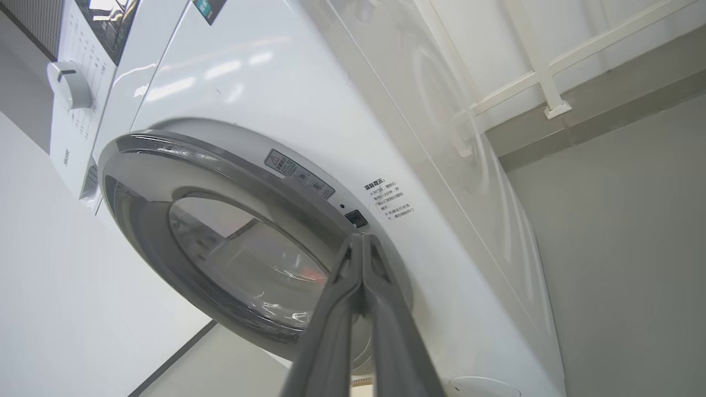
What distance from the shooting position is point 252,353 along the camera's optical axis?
1.09 metres

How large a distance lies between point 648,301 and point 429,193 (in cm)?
49.1

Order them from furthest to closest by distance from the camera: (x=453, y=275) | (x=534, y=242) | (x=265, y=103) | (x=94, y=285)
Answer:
(x=94, y=285) → (x=534, y=242) → (x=453, y=275) → (x=265, y=103)

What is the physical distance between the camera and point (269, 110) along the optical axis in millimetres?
229

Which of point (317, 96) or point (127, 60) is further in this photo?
point (127, 60)

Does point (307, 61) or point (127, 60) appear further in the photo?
point (127, 60)

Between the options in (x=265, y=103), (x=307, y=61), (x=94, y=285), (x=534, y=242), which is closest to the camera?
(x=307, y=61)

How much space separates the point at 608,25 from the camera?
27.85 inches

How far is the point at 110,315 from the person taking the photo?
136.9 centimetres

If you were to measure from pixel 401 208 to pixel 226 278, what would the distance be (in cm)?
40.1

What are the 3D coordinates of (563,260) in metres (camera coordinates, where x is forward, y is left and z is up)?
(0.560, -0.453, -0.129)

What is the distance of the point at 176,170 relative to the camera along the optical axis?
0.26 meters

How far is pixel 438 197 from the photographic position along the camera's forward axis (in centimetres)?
24.3

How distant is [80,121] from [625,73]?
1.30 m

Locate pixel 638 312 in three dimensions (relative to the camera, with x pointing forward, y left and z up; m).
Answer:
(0.415, -0.470, -0.185)

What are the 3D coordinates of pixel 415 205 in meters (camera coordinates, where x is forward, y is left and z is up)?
(0.239, -0.057, -0.006)

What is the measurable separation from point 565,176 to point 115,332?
2127 millimetres

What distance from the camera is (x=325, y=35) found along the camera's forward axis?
0.19 metres

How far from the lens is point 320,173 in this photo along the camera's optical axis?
0.895ft

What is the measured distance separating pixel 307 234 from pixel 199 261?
1.109 feet

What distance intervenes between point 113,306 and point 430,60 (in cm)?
183.3

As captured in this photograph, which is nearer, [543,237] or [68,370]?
[543,237]

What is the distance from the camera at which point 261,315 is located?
49.9 centimetres
